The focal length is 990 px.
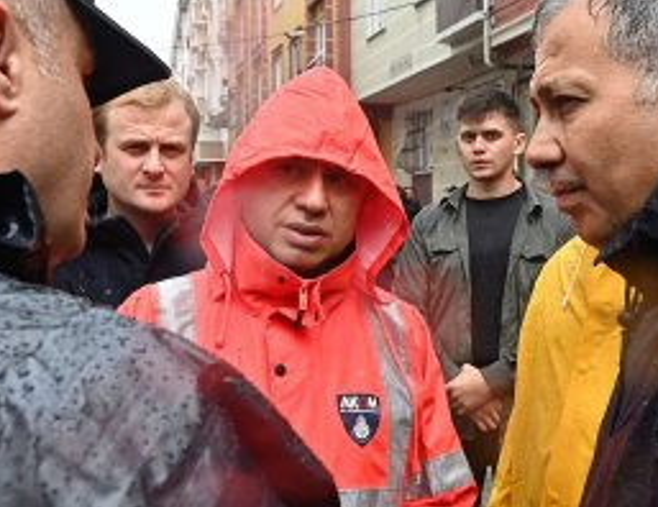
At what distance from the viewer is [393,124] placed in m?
24.5

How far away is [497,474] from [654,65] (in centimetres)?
138

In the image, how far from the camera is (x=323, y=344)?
2.44 metres

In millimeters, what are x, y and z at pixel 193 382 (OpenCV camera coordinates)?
(-113, 107, 827)

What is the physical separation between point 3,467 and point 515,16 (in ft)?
47.7

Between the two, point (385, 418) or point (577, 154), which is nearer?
point (577, 154)

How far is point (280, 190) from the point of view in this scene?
103 inches

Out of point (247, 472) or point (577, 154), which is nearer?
point (247, 472)

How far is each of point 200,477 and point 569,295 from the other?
1862mm

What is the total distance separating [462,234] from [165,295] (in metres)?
2.36

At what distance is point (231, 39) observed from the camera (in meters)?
47.5

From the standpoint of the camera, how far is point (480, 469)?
436 centimetres

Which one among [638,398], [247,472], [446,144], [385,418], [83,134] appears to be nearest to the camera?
[247,472]

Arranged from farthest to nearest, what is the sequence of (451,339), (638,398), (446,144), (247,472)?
(446,144) → (451,339) → (638,398) → (247,472)

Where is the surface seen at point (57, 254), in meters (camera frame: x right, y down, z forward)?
(-0.34, 0.00, 1.23)

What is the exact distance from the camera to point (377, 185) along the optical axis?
265cm

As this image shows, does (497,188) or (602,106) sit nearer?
(602,106)

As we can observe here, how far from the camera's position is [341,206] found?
2611mm

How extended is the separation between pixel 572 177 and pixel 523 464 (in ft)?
3.20

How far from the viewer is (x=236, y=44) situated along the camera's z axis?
45829 millimetres

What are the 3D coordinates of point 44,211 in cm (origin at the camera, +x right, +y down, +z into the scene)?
(-33, -5, 116)

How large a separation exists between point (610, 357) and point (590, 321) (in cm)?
12

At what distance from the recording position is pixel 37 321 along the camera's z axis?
0.83 m
